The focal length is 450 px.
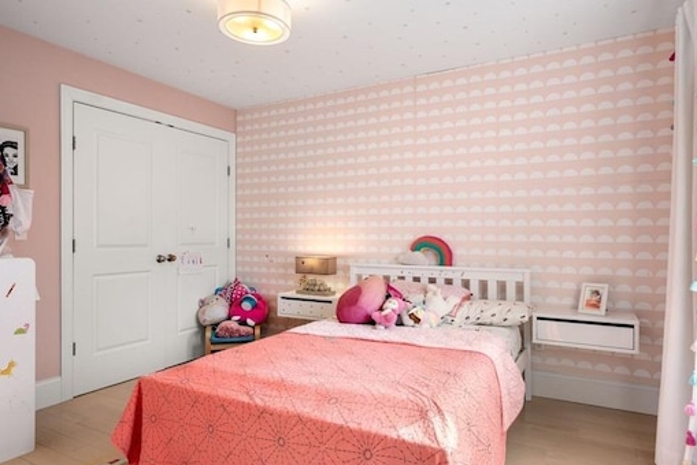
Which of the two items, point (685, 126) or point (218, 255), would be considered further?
point (218, 255)

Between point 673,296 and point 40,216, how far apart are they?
12.6 ft

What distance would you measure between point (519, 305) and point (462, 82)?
1799mm

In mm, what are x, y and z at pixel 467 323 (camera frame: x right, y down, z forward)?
(807, 618, 3012)

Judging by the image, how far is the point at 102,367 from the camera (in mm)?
3495

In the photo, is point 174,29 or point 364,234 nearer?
point 174,29

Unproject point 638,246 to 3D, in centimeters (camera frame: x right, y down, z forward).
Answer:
(195, 10, 299)

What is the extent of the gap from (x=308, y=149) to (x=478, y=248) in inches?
73.9

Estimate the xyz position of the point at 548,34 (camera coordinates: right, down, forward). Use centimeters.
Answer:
(134, -132, 304)

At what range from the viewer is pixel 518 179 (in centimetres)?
339

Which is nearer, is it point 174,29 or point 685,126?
point 685,126

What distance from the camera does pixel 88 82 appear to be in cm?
345

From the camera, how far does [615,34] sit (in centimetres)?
303

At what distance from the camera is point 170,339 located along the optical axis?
4064 millimetres

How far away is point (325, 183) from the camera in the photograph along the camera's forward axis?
427cm

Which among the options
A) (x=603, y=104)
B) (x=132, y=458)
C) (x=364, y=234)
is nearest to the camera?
(x=132, y=458)

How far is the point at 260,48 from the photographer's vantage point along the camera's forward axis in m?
3.27

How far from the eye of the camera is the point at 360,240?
13.4ft

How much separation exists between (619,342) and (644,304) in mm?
448

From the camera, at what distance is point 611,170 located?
3.08m

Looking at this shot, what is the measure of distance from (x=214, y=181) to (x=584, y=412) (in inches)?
147

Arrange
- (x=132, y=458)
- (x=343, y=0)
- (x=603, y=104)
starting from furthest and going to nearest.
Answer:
(x=603, y=104)
(x=343, y=0)
(x=132, y=458)

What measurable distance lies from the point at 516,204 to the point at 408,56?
1374mm
